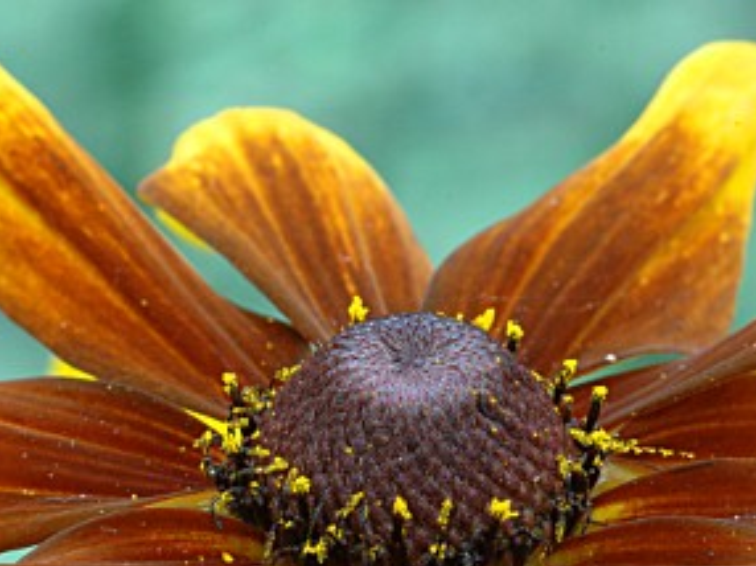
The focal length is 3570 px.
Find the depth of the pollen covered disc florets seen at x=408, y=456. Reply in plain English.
Around 19.5 centimeters.
